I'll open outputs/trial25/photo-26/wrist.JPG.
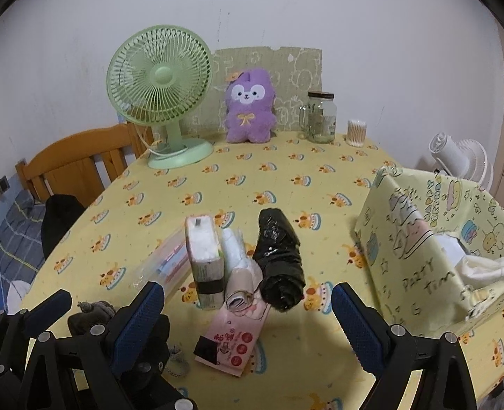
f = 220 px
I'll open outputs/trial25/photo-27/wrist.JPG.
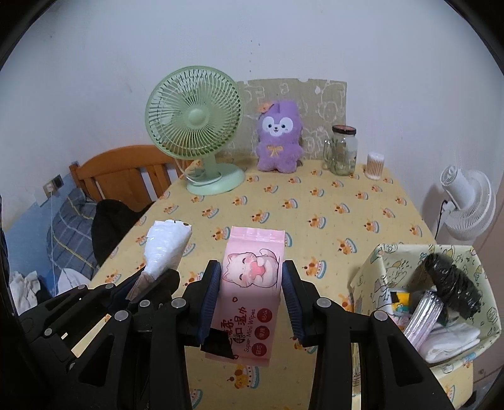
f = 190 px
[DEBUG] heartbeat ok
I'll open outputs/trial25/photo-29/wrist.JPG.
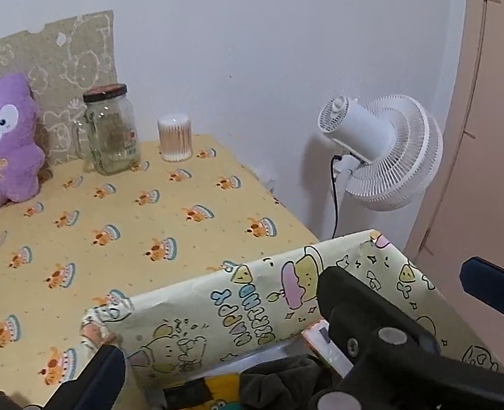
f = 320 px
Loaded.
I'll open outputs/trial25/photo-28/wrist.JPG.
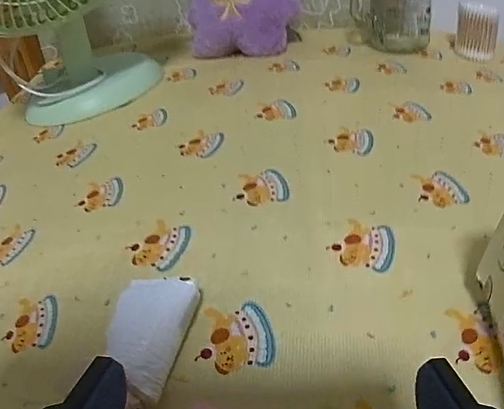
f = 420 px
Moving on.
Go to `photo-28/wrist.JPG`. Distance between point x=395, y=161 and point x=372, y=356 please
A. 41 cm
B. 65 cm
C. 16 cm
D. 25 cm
C
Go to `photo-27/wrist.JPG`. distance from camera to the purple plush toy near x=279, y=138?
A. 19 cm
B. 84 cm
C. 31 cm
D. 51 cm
D
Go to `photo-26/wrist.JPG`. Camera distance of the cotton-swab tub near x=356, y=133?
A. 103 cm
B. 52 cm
B
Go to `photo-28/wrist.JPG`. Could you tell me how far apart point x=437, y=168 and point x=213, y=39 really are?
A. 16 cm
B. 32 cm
B
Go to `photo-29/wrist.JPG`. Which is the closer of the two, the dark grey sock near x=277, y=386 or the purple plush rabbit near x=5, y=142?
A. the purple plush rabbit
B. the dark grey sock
B
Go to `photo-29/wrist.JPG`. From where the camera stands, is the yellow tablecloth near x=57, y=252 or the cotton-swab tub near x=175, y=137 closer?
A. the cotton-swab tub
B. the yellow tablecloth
B
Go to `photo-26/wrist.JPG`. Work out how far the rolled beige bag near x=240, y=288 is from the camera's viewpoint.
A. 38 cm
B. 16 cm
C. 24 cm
B
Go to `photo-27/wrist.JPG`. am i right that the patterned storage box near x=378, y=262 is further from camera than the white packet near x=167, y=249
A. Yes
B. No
A
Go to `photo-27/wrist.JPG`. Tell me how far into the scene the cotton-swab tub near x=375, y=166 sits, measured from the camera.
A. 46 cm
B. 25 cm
A
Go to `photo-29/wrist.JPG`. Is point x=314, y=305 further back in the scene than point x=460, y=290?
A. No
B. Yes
A
